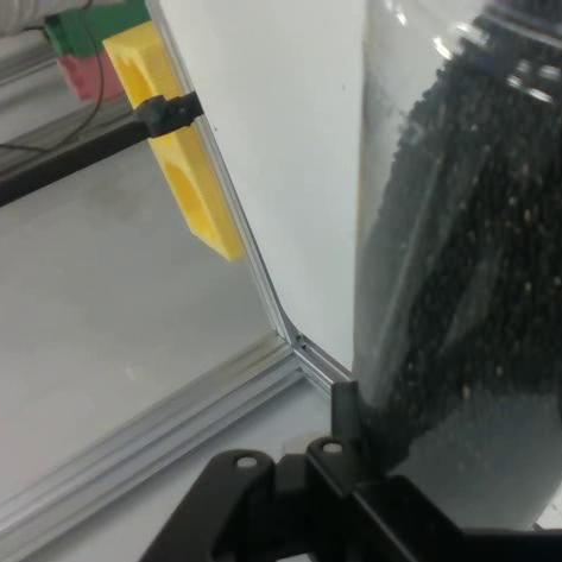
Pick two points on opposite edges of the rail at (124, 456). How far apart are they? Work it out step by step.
True size ≈ 7.2 cm
Edge pixels: (111, 433), (141, 483)
Apparent size = sqrt((141 - 111)^2 + (483 - 433)^2) = 58 px
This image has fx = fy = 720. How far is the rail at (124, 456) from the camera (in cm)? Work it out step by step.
Depth = focal length * true size / apparent size = 720 * 7.2 / 58 = 89.4 cm
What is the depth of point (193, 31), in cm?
59.1
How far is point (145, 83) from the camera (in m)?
0.849
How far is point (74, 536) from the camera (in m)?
0.835
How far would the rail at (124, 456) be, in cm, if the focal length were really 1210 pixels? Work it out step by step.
Depth = focal length * true size / apparent size = 1210 * 7.2 / 58 = 150.2 cm
